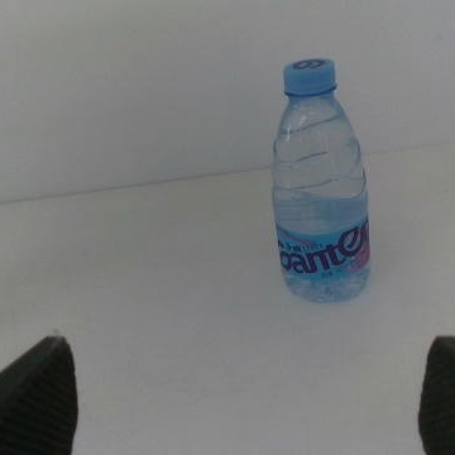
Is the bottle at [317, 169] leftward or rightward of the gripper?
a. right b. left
a.

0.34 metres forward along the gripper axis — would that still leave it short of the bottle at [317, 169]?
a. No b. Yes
a.

